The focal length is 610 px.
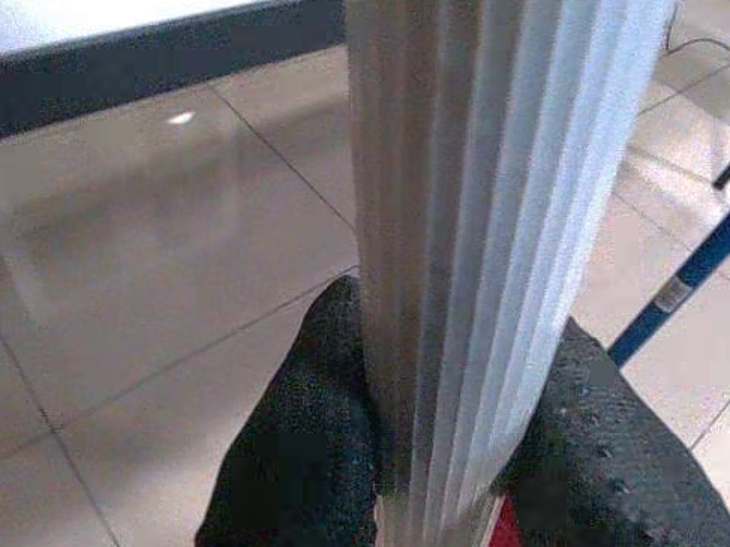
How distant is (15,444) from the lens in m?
0.765

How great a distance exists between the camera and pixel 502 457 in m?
0.070

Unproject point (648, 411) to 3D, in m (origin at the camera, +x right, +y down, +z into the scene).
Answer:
(0.031, 0.015, 0.065)

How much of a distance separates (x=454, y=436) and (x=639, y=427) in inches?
0.75

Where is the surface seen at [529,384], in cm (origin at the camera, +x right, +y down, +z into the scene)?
(1.7, 1.2, 6.3)

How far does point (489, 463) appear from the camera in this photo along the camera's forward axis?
0.069 metres

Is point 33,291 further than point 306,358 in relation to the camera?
Yes

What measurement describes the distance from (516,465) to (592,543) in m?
0.018

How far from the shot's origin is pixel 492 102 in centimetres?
5.1

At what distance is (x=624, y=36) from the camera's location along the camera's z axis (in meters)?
0.050

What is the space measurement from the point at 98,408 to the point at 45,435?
6.7cm

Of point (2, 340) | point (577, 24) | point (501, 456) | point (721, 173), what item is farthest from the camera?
point (721, 173)

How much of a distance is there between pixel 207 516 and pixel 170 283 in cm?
91.3

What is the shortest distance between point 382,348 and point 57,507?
0.809 m

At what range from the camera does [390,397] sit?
0.211ft

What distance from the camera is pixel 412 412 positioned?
6.3 cm

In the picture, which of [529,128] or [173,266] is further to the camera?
[173,266]

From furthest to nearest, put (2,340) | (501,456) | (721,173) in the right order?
(721,173) → (2,340) → (501,456)

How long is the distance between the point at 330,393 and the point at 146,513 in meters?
0.773

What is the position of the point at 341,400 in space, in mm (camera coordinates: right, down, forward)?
(-3, 14, 67)

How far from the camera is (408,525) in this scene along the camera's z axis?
0.265 ft

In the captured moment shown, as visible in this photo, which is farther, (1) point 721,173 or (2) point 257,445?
(1) point 721,173

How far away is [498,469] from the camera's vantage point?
0.234ft
